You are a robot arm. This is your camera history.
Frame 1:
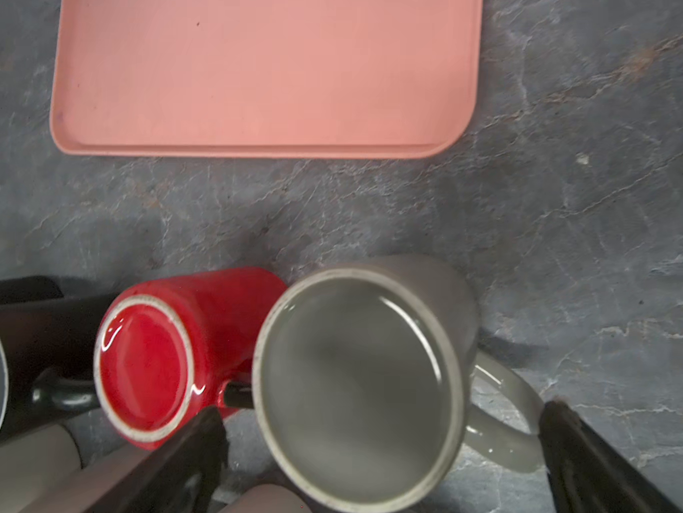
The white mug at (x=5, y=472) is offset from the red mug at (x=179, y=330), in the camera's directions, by 7.6 inches left, 5.1 inches down and 3.8 inches forward.
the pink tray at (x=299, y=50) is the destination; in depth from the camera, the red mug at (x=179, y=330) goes farther
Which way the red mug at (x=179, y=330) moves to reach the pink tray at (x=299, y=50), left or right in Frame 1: right.
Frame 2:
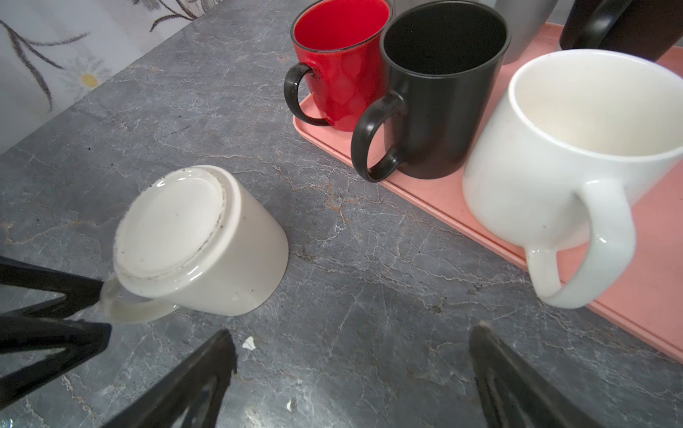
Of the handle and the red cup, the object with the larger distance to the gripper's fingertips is the red cup.
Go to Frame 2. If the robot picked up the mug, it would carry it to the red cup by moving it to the left in the frame.
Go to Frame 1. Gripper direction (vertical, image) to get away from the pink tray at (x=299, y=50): down.
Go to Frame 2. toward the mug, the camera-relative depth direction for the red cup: closer
